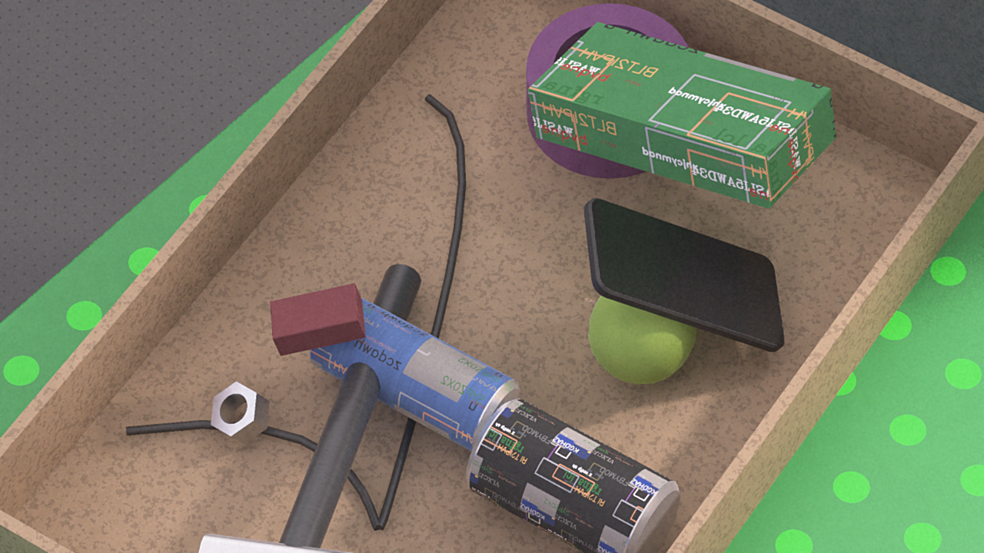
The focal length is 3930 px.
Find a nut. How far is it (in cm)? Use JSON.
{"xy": [229, 407], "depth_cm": 252.0}
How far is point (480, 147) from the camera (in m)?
2.655
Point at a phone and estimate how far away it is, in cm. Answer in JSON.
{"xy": [683, 275], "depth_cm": 250.6}
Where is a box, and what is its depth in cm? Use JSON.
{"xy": [683, 114], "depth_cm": 252.0}
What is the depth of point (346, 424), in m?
2.458
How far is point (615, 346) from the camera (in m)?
2.497
